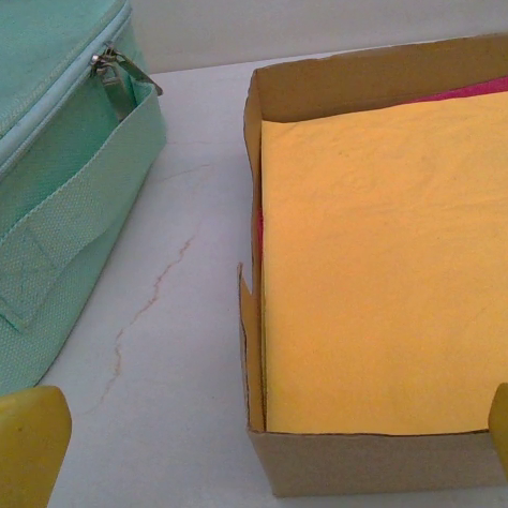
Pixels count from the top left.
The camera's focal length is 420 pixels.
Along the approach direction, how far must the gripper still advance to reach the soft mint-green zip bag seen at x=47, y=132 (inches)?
4 in
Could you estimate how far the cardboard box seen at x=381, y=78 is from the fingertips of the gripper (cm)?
21 cm
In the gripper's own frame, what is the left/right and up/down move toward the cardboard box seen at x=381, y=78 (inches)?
right 2 in and up 2 in
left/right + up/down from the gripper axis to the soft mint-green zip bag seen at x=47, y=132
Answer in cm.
left 10 cm and up 4 cm
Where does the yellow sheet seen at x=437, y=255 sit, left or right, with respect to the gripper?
right
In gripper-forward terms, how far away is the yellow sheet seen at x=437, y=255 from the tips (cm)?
9 cm
